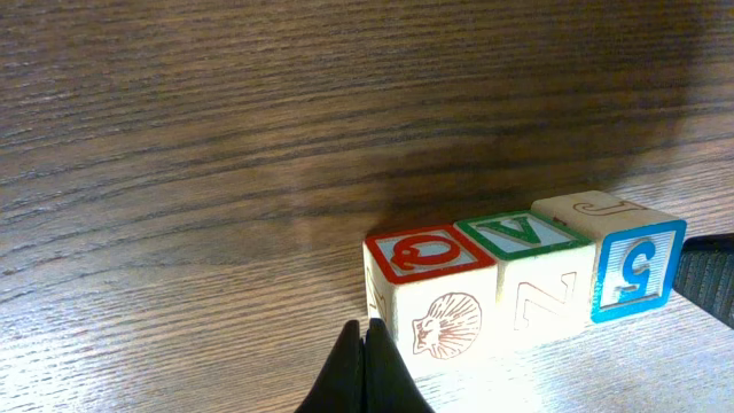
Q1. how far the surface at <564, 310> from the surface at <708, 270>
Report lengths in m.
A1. 0.045

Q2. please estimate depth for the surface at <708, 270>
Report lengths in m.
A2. 0.108

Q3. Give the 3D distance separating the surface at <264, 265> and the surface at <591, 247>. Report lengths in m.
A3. 0.094

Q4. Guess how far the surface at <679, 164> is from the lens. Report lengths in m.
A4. 0.140

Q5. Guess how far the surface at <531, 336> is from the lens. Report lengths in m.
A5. 0.105

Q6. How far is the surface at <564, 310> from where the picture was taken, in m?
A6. 0.106

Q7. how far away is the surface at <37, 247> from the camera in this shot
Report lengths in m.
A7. 0.095

